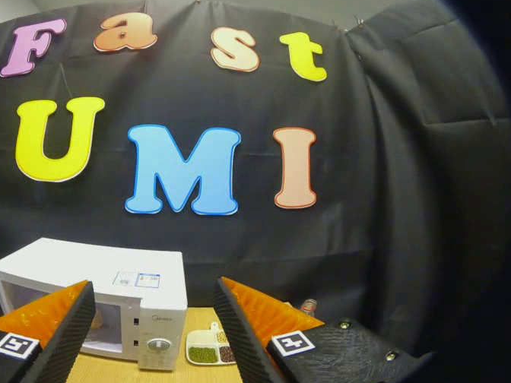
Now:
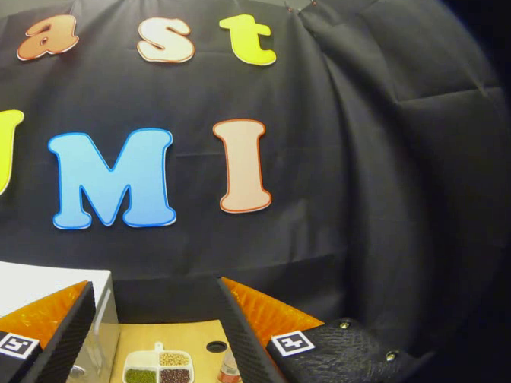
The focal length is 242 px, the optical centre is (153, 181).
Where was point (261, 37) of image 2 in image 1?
[315, 55]
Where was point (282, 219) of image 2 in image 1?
[323, 217]
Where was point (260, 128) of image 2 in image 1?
[312, 137]
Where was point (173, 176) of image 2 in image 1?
[238, 172]
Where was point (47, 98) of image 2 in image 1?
[126, 90]
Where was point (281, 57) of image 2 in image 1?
[331, 74]
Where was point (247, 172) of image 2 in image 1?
[299, 174]
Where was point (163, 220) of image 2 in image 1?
[226, 210]
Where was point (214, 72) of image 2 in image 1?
[275, 83]
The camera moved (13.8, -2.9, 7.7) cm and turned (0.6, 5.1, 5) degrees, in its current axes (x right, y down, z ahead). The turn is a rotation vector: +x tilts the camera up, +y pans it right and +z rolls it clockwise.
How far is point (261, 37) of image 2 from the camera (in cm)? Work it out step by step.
Match in image 1: (315, 55)
Lens distortion: too large to triangulate
Estimated depth ≈ 66.2 cm
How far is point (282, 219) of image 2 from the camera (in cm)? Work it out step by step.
Match in image 1: (323, 217)
Lens distortion: too large to triangulate
Estimated depth ≈ 60.8 cm
